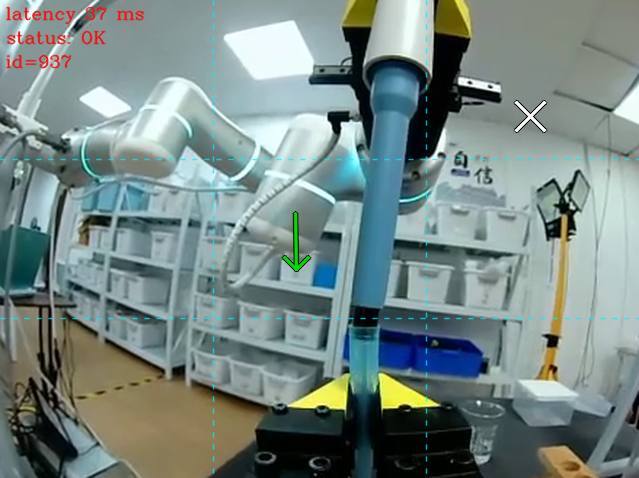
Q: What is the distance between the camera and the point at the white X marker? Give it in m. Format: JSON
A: {"result_m": 2.06}
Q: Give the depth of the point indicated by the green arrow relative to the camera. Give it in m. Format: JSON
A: {"result_m": 2.08}
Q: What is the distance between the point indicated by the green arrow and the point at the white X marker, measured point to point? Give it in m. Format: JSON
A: {"result_m": 2.34}
